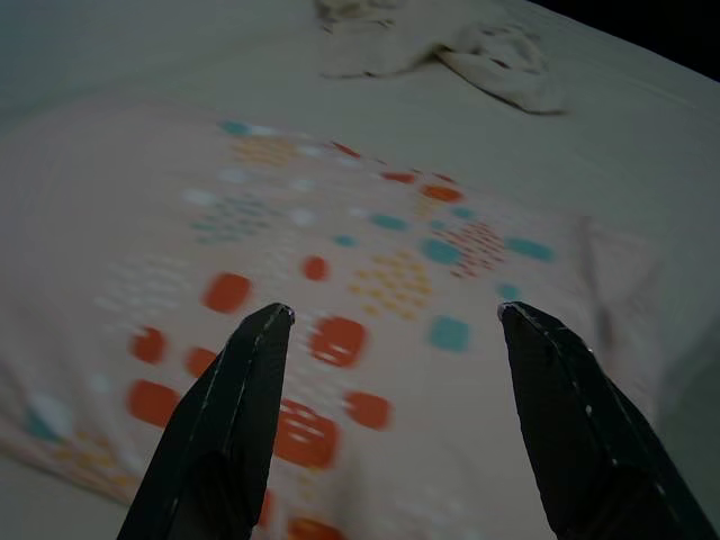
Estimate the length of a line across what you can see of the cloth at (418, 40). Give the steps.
True span ~ 43.8 cm
Edge pixels: (325, 24), (547, 63)
Span in pixels = sqrt((547 - 325)**2 + (63 - 24)**2) = 225 px
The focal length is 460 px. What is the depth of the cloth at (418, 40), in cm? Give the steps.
Distance = focal length * true span / span in pixels = 460 * 43.8 / 225 = 89.5 cm
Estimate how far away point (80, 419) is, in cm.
29.5
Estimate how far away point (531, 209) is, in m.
0.43
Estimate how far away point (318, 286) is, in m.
0.32
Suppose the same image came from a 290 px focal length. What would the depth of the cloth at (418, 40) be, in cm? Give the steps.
Distance = focal length * true span / span in pixels = 290 * 43.8 / 225 = 56.5 cm
